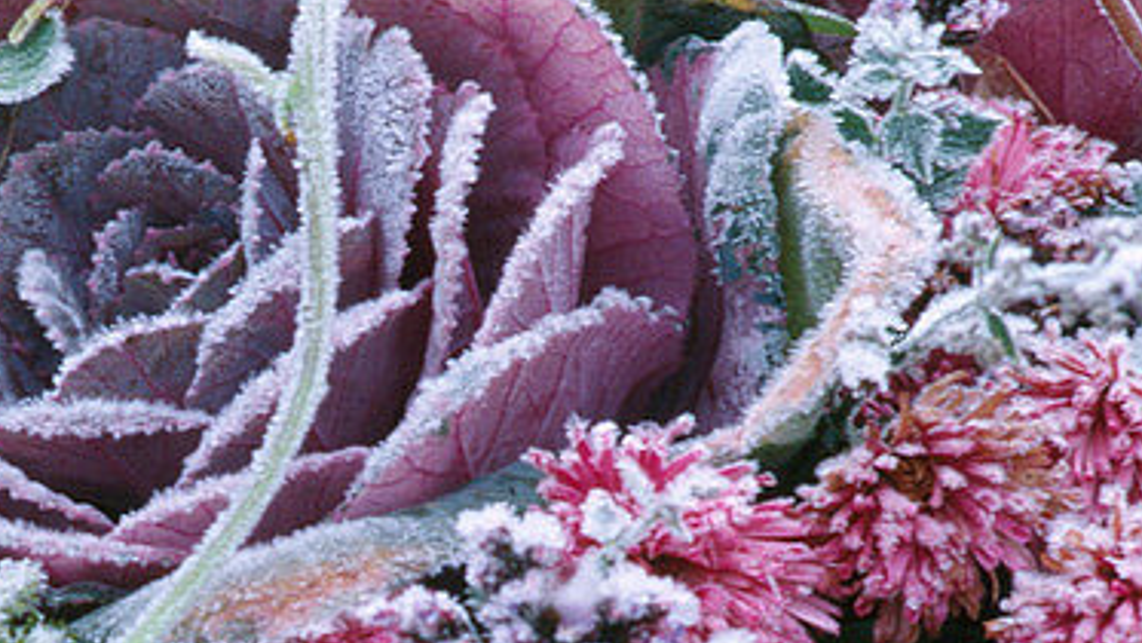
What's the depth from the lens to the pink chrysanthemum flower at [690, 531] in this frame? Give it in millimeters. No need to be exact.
578mm
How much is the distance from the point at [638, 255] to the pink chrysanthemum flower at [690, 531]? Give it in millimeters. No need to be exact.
68mm
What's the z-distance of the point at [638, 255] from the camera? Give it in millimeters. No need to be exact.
634mm
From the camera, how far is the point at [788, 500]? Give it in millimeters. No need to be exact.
598mm
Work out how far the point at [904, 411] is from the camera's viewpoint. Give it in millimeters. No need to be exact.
594mm
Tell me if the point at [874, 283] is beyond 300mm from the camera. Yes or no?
Yes
